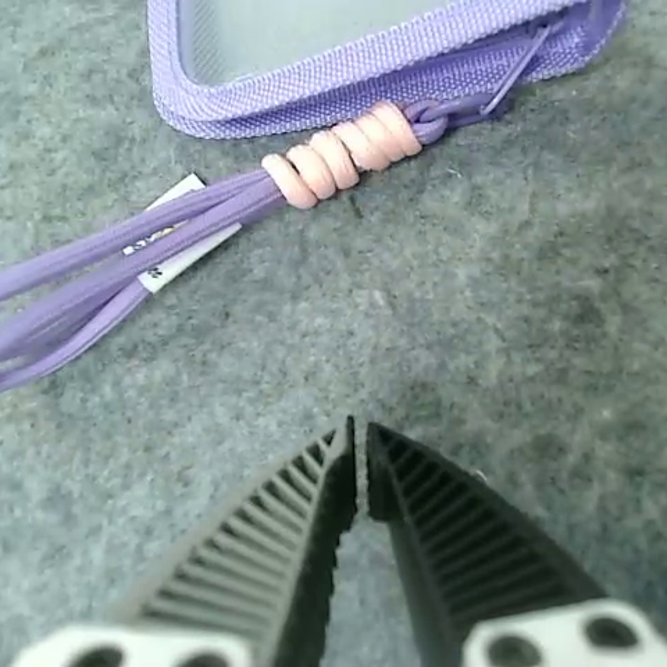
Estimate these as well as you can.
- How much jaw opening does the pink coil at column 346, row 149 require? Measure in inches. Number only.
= 0.6
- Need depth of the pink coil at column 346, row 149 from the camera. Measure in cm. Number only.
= 16.3
